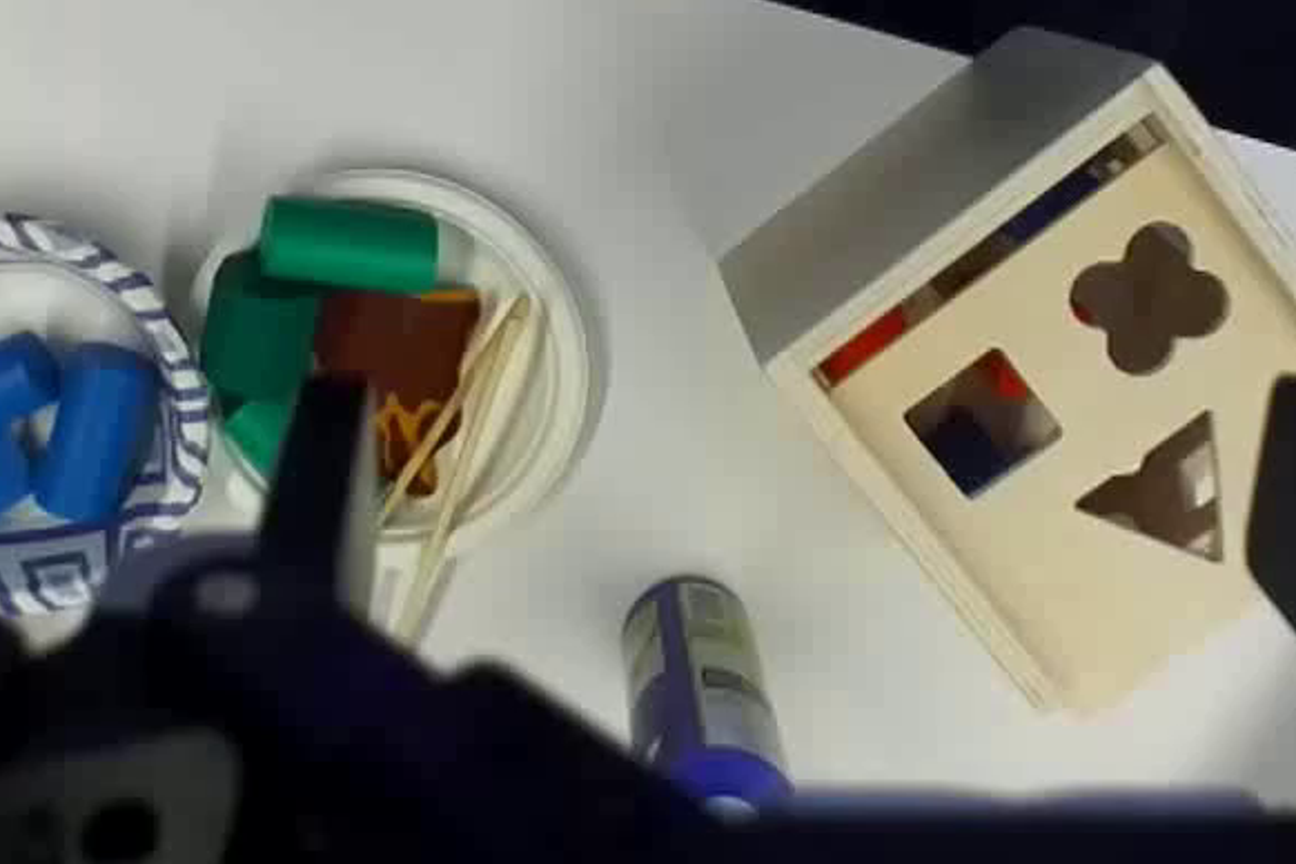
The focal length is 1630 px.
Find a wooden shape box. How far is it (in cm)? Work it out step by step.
Pixel: (1074, 426)
Edge pixels: (893, 126), (1253, 588)
Size in pixels = √((1253 - 893)² + (588 - 126)²) = 586 px
Real size ≈ 19.1 cm
Distance = focal length · real size / size in pixels = 1630 · 19.1 / 586 = 53.1 cm
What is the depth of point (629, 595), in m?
0.65
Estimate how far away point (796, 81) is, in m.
0.61
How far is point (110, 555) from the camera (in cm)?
61.6
